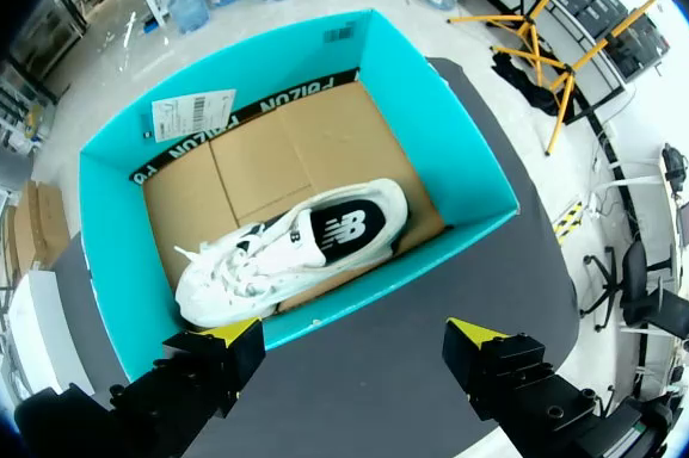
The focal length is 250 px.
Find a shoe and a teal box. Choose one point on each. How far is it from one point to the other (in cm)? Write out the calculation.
Shoe: at (238, 279), depth ≈ 22.6 cm
Teal box: at (471, 193), depth ≈ 25.1 cm
Offset across the image ≈ 25.5 cm
Depth offset = 25.1 - 22.6 = 2.5 cm
Total distance = √(offset across the image² + depth offset²) = √(25.5² + 2.5²) = 25.6 cm
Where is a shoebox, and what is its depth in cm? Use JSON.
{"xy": [346, 107], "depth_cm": 34.9}
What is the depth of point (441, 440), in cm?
30.5
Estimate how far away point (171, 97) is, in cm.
19.8
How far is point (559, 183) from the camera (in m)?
1.31
